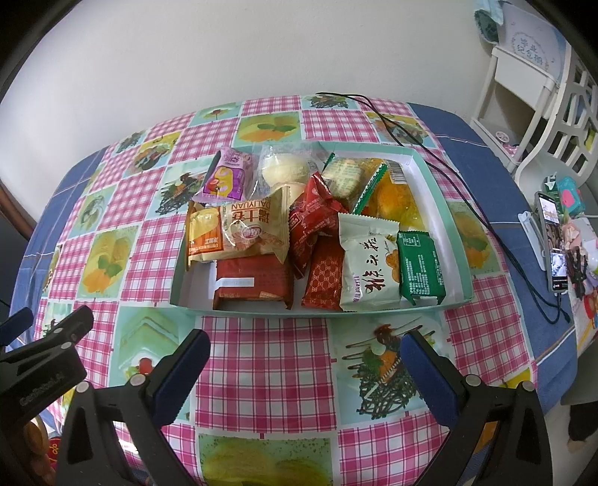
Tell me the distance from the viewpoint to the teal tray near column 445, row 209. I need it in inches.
9.1 inches from the camera.
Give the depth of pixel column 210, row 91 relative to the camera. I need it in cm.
The depth is 39.2 centimeters.
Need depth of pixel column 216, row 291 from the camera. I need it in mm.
About 195 millimeters from the camera.
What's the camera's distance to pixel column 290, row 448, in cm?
Depth: 14.3 centimeters.
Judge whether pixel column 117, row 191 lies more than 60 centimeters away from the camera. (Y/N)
N
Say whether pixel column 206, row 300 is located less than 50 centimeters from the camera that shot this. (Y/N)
Y
